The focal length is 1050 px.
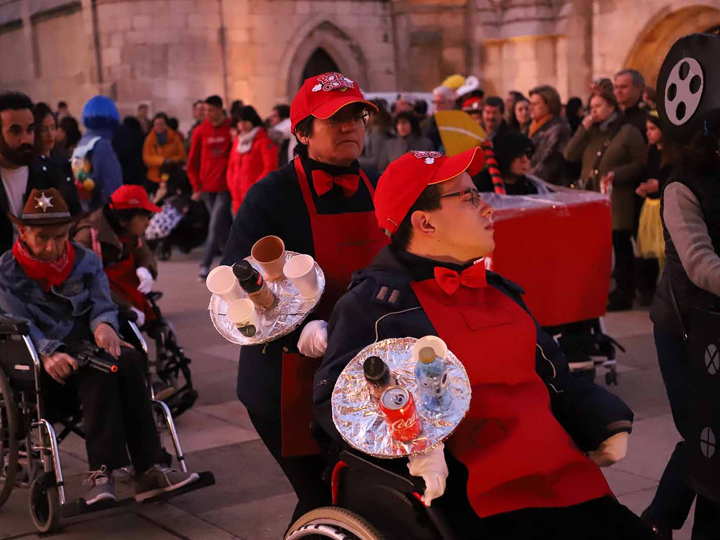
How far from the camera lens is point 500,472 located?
2.67 meters

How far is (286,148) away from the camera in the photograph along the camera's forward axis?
12.8 meters

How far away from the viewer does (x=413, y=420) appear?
2.49 m

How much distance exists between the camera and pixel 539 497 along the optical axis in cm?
272

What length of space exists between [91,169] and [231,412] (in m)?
3.04

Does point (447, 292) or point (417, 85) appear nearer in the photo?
point (447, 292)

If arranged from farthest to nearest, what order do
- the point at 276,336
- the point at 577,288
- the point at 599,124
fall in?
the point at 599,124
the point at 577,288
the point at 276,336

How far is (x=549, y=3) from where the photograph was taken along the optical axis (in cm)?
2014

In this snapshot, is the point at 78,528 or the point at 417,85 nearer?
the point at 78,528

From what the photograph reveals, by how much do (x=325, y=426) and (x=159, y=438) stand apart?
200 cm

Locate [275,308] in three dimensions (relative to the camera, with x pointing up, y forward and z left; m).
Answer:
(-0.12, 3.19, 0.26)

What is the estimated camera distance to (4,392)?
4.51 meters

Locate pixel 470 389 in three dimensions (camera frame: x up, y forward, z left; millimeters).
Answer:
(-295, 2582, -271)

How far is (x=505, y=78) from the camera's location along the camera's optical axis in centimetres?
2163

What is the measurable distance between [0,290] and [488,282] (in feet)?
8.72

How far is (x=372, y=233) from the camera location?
358 centimetres

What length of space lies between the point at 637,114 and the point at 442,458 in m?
7.25

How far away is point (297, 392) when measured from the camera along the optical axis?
3357 millimetres

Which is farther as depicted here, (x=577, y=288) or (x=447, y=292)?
(x=577, y=288)

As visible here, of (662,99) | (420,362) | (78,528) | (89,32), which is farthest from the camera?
(89,32)

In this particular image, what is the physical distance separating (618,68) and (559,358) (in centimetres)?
1654

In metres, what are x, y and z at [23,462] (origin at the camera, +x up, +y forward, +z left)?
(-0.89, 4.83, 1.56)

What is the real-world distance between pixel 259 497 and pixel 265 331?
1948 mm
